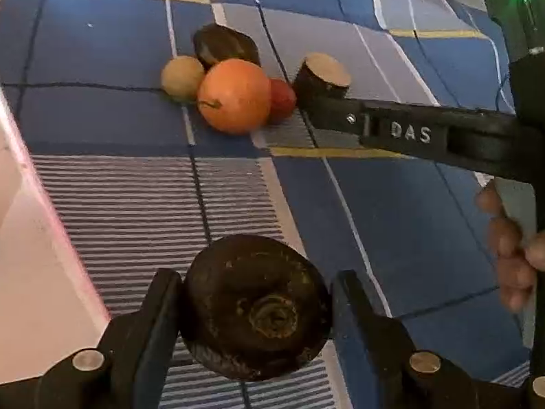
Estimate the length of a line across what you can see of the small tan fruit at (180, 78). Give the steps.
Actual span ≈ 2.6 cm
Edges: (173, 99), (189, 56)
Span in the image = √((189 − 173)² + (99 − 56)²) = 46 px
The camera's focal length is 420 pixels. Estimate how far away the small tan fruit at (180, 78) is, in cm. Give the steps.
Depth = focal length × actual span / span in the image = 420 × 2.6 / 46 = 23.7 cm
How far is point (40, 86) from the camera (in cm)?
21.1
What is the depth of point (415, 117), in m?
0.149
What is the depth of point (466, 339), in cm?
19.0
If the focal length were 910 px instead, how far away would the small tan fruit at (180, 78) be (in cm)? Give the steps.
Depth = focal length × actual span / span in the image = 910 × 2.6 / 46 = 51.4 cm
